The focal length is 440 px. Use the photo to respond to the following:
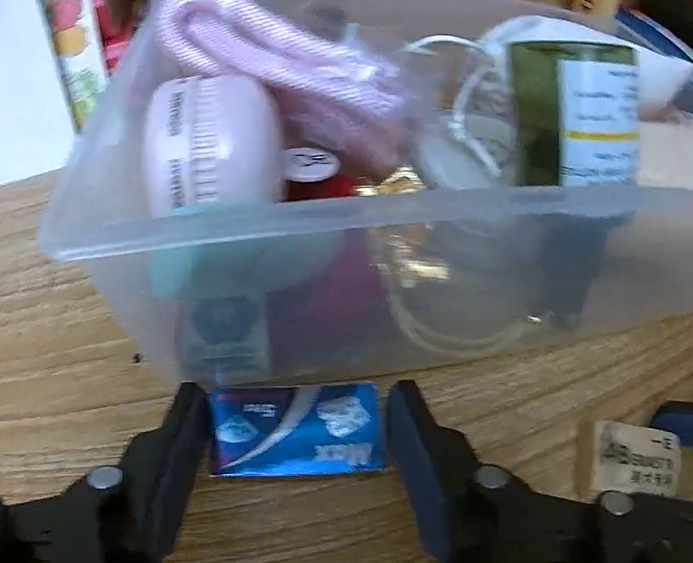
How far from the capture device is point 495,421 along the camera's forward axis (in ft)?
0.420

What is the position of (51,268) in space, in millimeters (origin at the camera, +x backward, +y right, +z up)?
(-150, -120, 5)

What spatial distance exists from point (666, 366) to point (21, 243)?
0.283 meters

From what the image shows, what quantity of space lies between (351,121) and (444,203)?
6.3 cm

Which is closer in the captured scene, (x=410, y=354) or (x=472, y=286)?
(x=472, y=286)

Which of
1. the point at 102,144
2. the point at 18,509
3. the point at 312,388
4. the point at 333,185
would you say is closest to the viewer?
the point at 18,509

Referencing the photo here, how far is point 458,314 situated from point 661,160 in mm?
107

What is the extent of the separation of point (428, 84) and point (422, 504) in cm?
12.0

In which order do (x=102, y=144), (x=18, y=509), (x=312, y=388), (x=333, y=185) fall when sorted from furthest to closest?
(x=333, y=185), (x=312, y=388), (x=102, y=144), (x=18, y=509)

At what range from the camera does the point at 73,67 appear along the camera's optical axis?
165mm

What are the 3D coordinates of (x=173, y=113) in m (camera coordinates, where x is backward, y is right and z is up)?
(-0.107, -0.046, 0.046)

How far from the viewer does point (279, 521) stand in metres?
0.105

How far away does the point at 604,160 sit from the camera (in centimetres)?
10.2

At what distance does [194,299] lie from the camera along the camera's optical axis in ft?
0.278

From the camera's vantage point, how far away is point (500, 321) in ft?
0.390

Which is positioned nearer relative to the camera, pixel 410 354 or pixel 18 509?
pixel 18 509

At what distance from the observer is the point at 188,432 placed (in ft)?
0.311

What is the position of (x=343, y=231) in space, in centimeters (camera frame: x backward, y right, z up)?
(-7.3, 0.0, 0.8)

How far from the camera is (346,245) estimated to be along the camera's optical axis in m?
0.077

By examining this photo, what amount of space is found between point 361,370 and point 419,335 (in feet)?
0.077

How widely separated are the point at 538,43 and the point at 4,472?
0.674ft

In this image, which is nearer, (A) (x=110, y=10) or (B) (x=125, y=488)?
(B) (x=125, y=488)

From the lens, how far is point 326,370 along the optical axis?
12.6 cm
